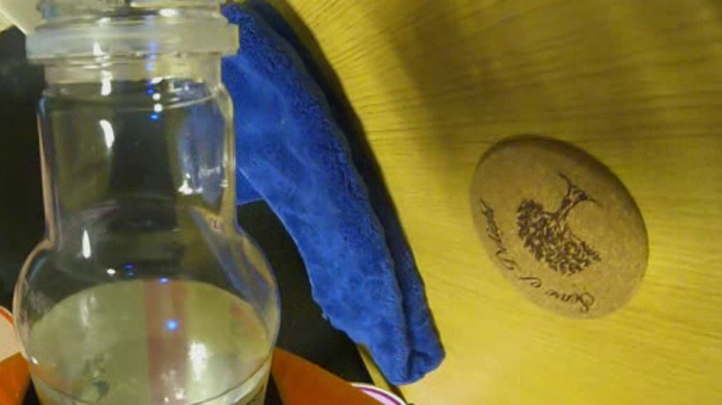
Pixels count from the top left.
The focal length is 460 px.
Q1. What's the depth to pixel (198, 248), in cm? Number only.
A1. 8.3

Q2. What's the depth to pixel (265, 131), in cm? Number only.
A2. 26.8

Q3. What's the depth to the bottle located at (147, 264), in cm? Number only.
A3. 7.7

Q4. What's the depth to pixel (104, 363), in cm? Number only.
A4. 7.4

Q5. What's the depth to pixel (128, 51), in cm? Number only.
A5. 6.4

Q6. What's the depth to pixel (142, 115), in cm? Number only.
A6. 7.0

